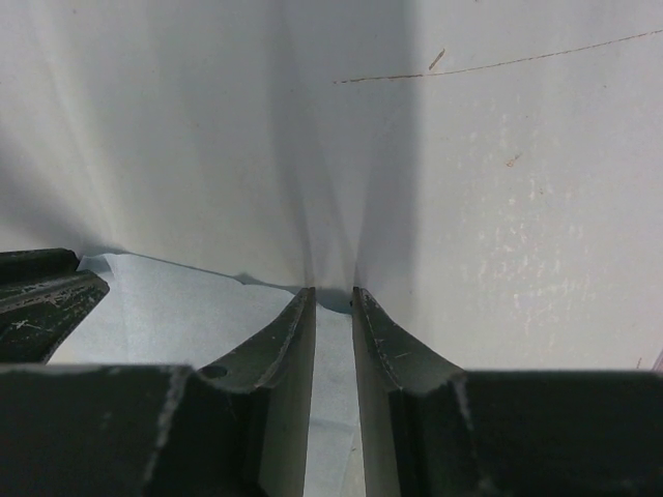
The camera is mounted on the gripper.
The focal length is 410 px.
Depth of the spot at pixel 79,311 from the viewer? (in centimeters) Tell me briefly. Maybe 15.7 cm.
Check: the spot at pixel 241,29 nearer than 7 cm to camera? no
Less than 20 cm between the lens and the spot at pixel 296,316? yes
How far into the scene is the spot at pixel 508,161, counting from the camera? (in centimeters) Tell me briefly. 12.5 cm, roughly.
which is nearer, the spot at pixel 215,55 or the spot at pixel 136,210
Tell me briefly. That would be the spot at pixel 215,55.
